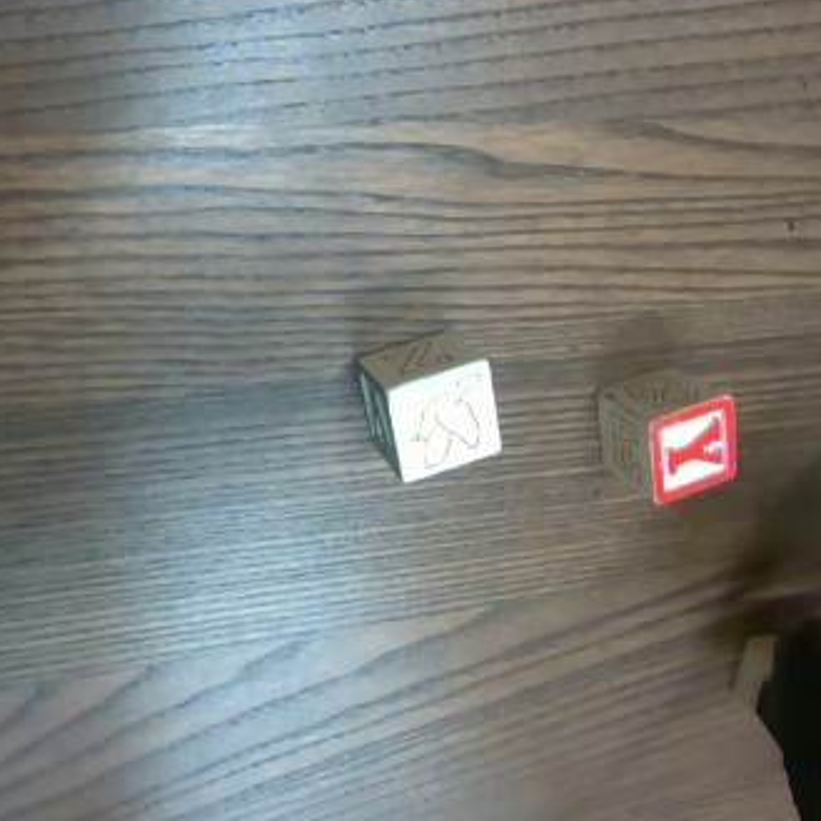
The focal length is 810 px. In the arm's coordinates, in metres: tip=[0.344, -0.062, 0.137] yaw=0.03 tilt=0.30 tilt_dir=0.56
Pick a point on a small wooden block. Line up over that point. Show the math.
Small wooden block: pixel (670, 420)
Spot straight below the gripper: (209, 341)
Error right in the image ≈ 0.133 m
Error up in the image ≈ -0.025 m
Image right, in the arm's axes = (cos(yaw), sin(yaw)) = (cos(0.03), sin(0.03)) = (1.000, 0.030)
Image up, in the arm's axes = (-sin(yaw), cos(yaw)) = (-0.030, 1.000)
Move = error right × image right + error up × image up = 0.133 × (1.000, 0.030) + (-0.025) × (-0.030, 1.000) = (0.134, -0.021) m
Goal = tip + move = (0.344, -0.062) + (0.134, -0.021) = (0.478, -0.083) m
Length of the move = √(0.134² + (-0.021)²) = 0.136 m
Lined up already (within 0.02 m)? 0.136 ≥ 0.02, so no
